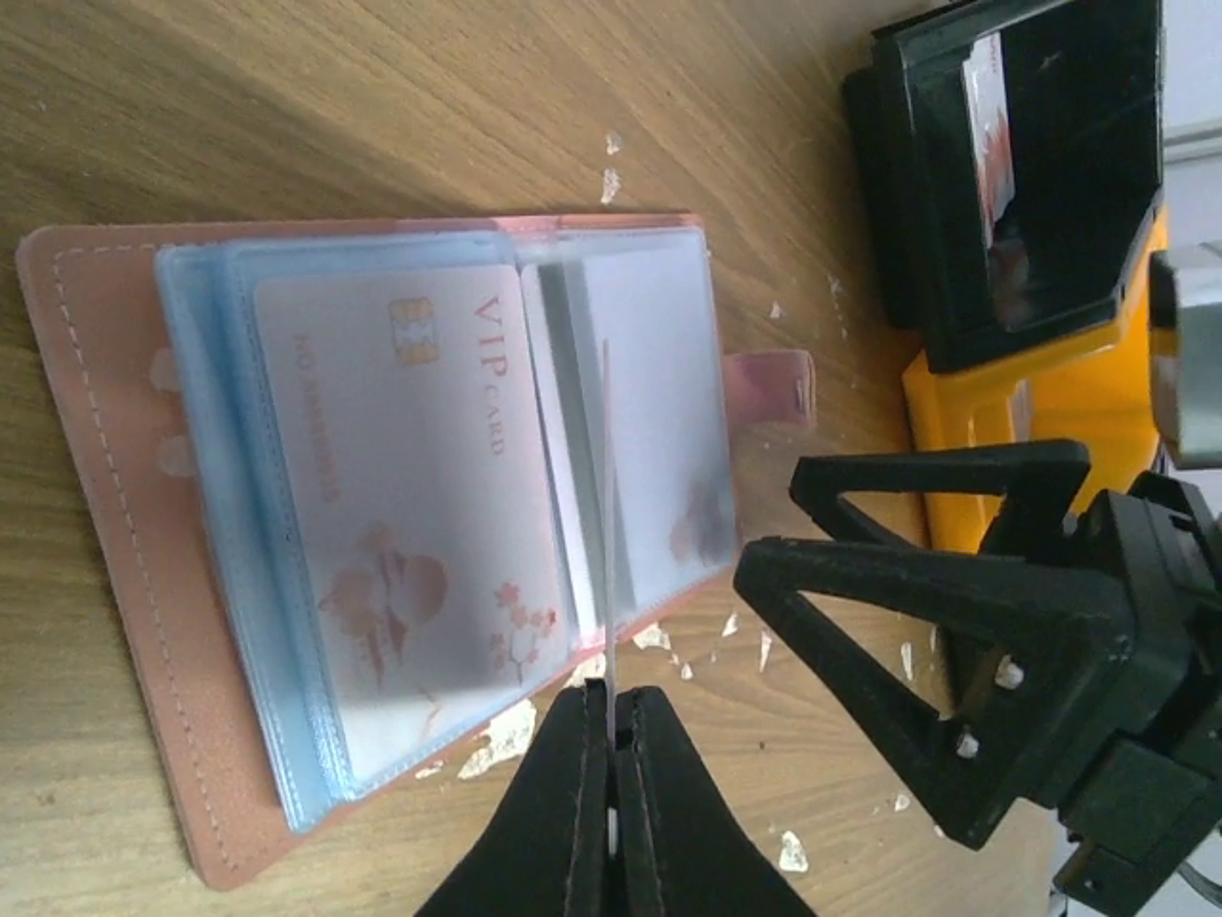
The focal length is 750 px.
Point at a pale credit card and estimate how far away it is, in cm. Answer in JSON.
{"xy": [401, 377], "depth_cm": 13.0}
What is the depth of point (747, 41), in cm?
22.7
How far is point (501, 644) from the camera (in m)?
0.15
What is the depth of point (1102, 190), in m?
0.36
